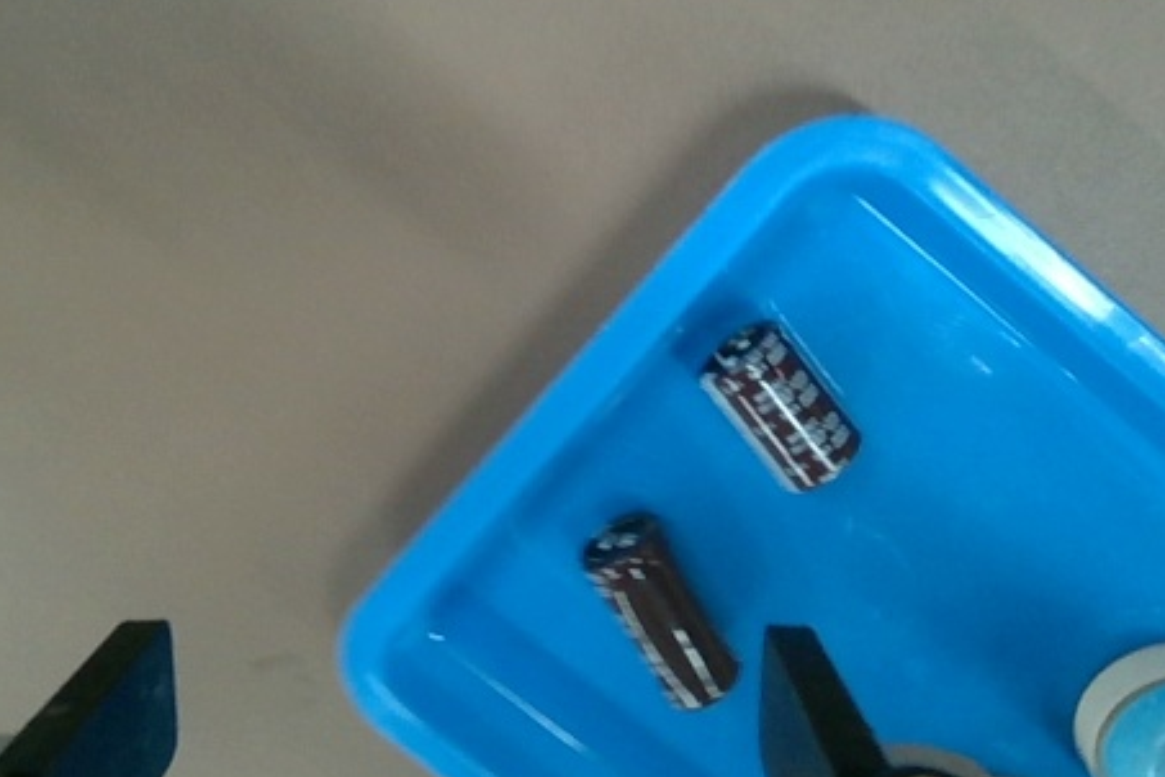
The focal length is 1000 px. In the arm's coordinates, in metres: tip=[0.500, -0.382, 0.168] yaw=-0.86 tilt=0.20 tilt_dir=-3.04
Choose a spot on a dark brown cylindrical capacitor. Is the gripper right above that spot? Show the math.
Dark brown cylindrical capacitor: at (633, 567)
Spot straight below the gripper: (550, 390)
Gap right in the image ≈ 0.025 m
Gap up in the image ≈ -0.061 m
Image right, in the arm's axes = (cos(yaw), sin(yaw)) = (cos(-0.86), sin(-0.86)) = (0.652, -0.758)
Image up, in the arm's axes = (-sin(yaw), cos(yaw)) = (0.758, 0.652)
Move = gap right × image right + gap up × image up = 0.025 × (0.652, -0.758) + (-0.061) × (0.758, 0.652) = (-0.030, -0.059) m
Goal = tip + move = (0.500, -0.382) + (-0.030, -0.059) = (0.470, -0.441) m
Length of the move = √((-0.030)² + (-0.059)²) = 0.066 m
Lined up (within 0.02 m)? 0.066 ≥ 0.02, so no
